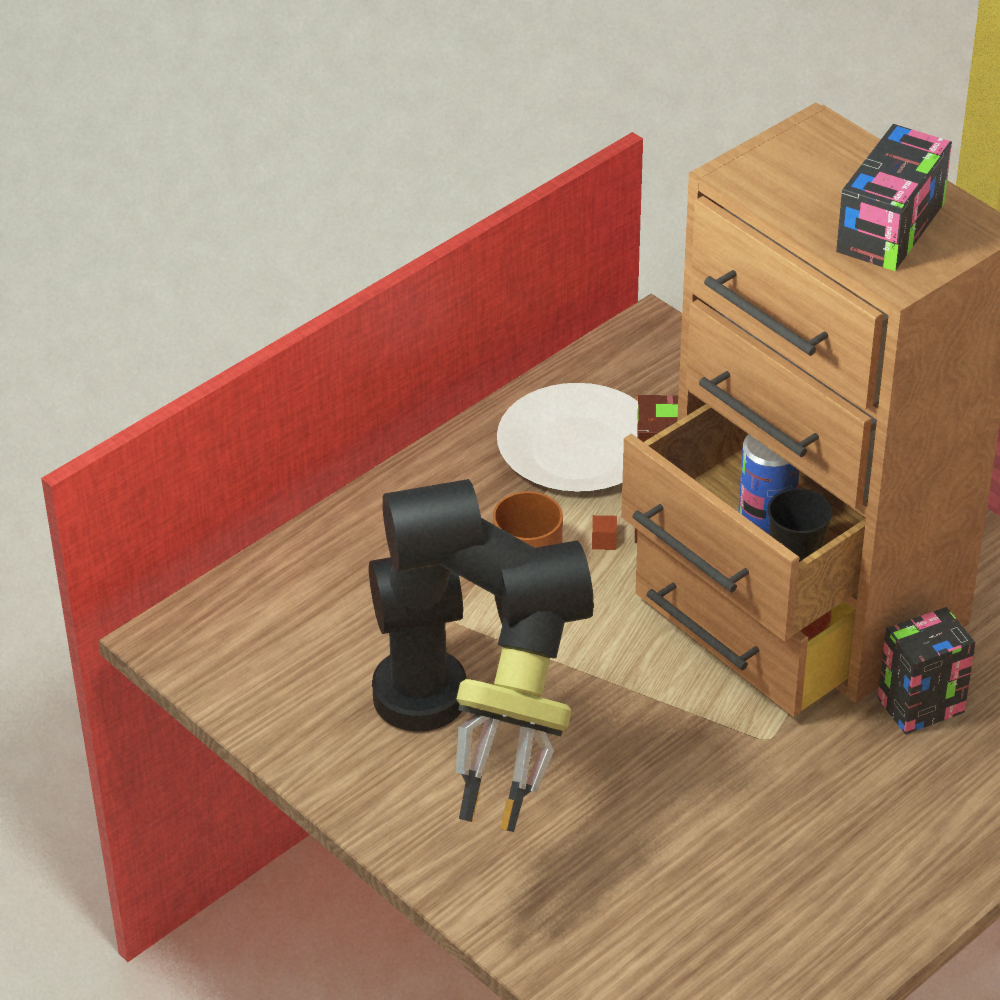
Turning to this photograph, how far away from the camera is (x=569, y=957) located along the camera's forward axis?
3.041 metres

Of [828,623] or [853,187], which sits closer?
[853,187]

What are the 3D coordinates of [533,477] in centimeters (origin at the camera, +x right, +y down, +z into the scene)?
(4.2, -2.8, 355.8)

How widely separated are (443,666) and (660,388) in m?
0.628

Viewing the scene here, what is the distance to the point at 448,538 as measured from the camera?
9.634 feet

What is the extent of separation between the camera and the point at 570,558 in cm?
296.5

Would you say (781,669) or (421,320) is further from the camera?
(421,320)

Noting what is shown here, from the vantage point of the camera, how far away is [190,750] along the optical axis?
12.142ft

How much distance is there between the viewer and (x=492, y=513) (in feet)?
11.621

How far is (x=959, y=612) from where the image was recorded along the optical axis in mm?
3361

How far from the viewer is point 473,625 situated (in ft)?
11.155

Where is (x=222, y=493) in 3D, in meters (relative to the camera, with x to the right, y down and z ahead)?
(-0.339, -0.008, 3.472)

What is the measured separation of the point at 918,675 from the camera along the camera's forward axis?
3.204 meters

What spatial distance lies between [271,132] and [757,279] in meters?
2.334

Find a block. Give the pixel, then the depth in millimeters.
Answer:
(604,532), 3472 millimeters

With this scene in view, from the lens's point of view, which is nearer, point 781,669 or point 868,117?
point 781,669

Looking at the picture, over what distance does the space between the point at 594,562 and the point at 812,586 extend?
41.2 cm

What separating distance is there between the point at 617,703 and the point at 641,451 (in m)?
0.312

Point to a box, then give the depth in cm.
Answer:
(925, 670), 320.4 cm
